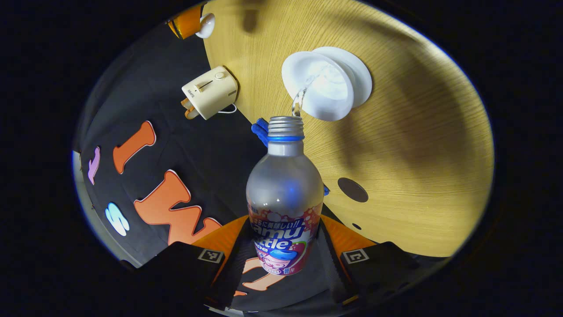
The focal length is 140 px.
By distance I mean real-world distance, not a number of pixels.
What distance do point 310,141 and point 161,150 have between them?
611 mm

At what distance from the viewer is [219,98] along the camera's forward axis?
1.302 feet

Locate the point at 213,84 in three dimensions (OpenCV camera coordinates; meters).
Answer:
(-0.213, -0.271, 0.344)

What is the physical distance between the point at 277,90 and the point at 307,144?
16.2cm

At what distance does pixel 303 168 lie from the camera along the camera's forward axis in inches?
3.62

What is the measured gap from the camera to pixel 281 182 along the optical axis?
8.5 centimetres

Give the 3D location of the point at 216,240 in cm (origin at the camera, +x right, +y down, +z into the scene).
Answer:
(-4.7, 6.6, 7.9)

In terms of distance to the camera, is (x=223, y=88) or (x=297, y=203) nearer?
(x=297, y=203)

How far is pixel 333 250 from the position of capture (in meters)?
0.07

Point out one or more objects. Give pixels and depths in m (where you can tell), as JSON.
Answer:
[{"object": "dark round coaster", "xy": [352, 189], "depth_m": 0.313}, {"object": "white teacup", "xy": [323, 86]}, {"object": "silver water bottle", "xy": [283, 189]}]

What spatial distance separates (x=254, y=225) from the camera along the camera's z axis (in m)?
0.10

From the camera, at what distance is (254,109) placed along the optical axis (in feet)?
1.48

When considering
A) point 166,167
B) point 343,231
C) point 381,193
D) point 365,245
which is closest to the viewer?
point 365,245

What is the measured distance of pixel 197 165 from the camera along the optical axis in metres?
0.51

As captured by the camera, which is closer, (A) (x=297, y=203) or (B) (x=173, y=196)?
(A) (x=297, y=203)

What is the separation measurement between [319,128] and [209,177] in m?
0.45

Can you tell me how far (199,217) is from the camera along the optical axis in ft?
1.42

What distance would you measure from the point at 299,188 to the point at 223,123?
59.6 centimetres
